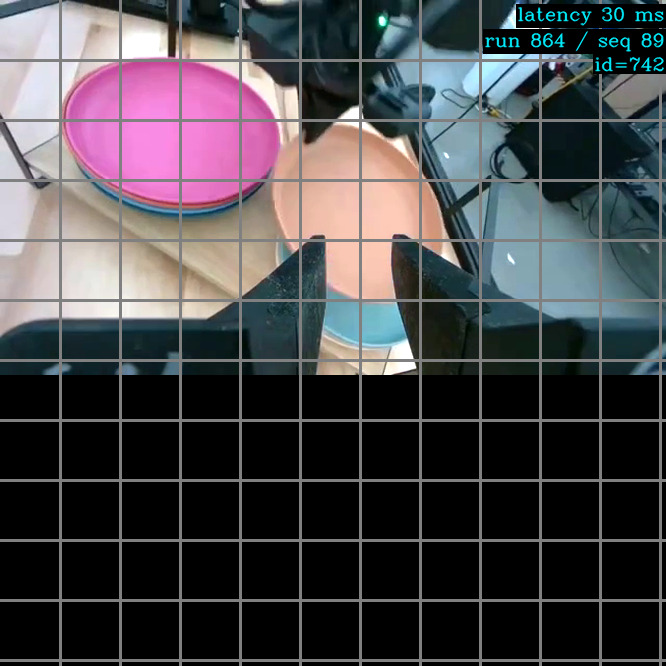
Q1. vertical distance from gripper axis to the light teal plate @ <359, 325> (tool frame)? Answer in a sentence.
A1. I'd say 18.2 centimeters down.

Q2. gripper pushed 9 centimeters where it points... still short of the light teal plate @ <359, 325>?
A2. Yes

